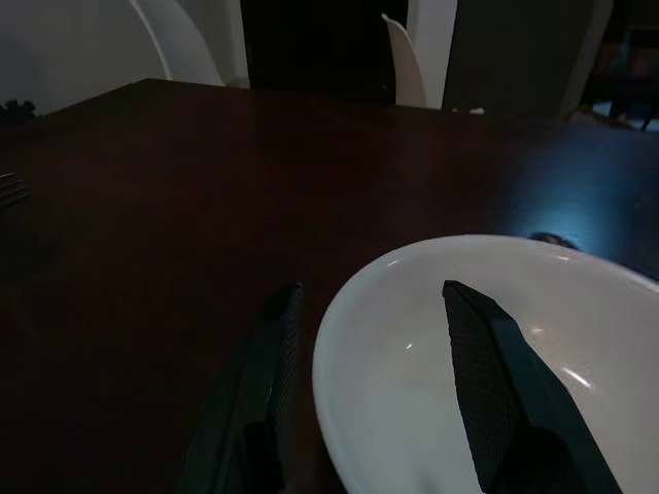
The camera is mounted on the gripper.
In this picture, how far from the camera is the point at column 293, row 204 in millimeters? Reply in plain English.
Depth: 299 mm.
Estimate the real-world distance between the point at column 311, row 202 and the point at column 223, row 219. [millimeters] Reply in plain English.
About 62 mm, straight-line.
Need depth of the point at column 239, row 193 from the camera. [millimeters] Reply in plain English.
Its depth is about 311 mm.
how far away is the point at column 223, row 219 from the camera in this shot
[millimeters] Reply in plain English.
Its depth is about 281 mm.
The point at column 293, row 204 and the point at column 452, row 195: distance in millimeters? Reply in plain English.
It's about 117 mm.
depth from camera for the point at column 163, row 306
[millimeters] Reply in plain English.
Roughly 212 mm.
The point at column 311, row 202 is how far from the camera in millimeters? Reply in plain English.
301 mm or so.
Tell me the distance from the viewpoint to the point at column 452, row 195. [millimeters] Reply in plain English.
312 mm or so.
